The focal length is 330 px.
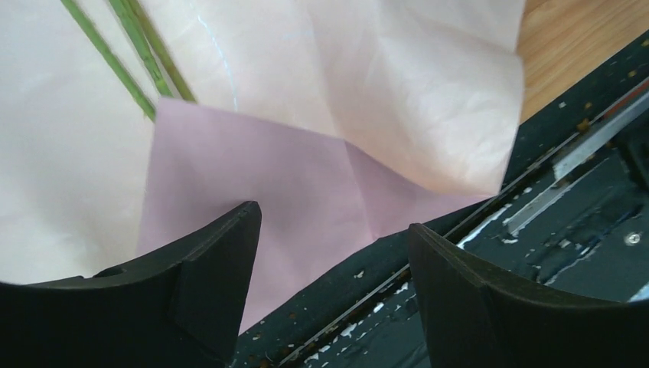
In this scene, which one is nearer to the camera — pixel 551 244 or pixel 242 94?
pixel 242 94

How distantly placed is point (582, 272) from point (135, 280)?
10.81 inches

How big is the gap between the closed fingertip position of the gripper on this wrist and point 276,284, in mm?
63

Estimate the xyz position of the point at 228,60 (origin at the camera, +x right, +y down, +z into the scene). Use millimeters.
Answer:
(-57, -71, 185)

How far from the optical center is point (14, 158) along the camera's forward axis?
168 millimetres

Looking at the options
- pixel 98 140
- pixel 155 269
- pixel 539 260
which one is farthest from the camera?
pixel 539 260

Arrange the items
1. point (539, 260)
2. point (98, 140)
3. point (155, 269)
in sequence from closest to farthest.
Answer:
point (155, 269) → point (98, 140) → point (539, 260)

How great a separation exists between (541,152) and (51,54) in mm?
306

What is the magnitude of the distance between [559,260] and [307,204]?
0.18m

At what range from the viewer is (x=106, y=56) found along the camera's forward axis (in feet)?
0.57

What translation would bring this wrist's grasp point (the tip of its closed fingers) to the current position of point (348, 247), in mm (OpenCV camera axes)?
(12, 17, 50)

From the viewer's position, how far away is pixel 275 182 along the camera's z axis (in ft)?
0.63

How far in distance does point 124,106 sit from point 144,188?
0.148 feet

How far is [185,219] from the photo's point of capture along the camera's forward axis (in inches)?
7.25

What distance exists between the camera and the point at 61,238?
174 mm

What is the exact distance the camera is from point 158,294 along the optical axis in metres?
0.07

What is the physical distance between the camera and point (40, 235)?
17.2 cm

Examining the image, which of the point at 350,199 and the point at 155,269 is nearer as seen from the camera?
the point at 155,269

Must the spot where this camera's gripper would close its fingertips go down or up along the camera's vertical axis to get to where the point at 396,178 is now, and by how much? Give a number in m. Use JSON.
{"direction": "up", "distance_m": 0.024}

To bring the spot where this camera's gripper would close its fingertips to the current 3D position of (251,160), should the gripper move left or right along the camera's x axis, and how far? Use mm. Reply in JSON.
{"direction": "left", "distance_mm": 44}

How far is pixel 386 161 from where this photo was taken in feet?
0.65

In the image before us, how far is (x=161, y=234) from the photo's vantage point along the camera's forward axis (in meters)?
0.18

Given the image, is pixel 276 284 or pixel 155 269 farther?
pixel 276 284

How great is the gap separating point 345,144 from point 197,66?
0.309 feet

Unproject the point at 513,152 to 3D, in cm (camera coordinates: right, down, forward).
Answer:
(12.8, -2.5, 23.0)

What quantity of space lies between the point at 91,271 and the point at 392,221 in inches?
6.78

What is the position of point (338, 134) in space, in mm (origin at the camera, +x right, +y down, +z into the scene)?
(5, -31, 197)
